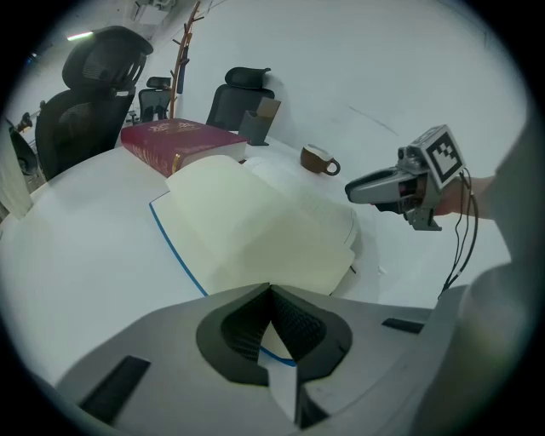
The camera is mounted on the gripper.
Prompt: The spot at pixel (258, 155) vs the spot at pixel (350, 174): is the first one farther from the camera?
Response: no

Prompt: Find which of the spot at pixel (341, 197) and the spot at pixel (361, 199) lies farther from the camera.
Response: spot at pixel (341, 197)

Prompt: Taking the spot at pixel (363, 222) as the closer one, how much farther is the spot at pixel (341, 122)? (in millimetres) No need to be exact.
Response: 244

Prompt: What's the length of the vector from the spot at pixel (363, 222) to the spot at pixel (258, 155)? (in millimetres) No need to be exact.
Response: 329

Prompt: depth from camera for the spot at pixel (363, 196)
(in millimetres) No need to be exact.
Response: 174

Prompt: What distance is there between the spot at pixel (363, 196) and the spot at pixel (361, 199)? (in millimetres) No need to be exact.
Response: 7

